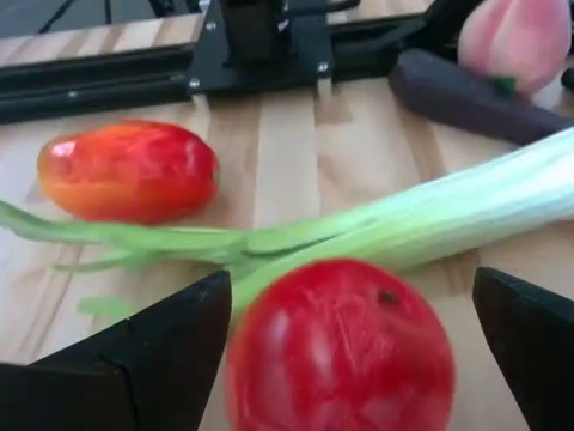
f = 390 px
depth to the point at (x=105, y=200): 0.24 m
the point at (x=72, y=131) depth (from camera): 0.35 m
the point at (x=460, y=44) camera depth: 0.27 m
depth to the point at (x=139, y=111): 0.36 m
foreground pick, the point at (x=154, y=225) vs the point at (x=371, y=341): The point at (x=371, y=341)
